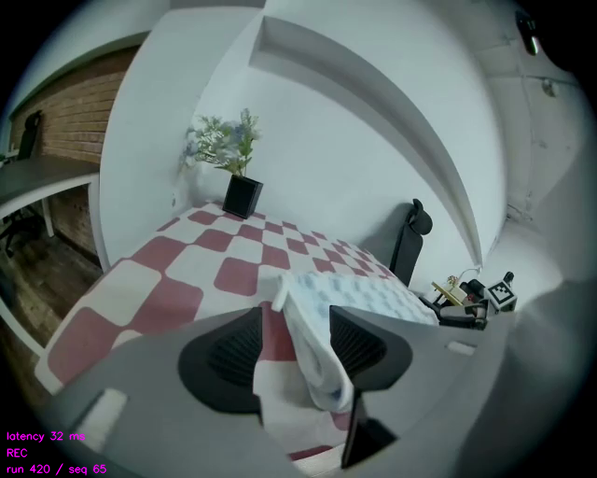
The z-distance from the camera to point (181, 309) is 123 millimetres.
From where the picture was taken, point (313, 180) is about 591 millimetres away.
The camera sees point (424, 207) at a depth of 782 millimetres.
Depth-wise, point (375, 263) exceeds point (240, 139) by 306 millimetres.
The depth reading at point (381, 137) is 545 millimetres.
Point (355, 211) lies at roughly 694 millimetres from the camera.
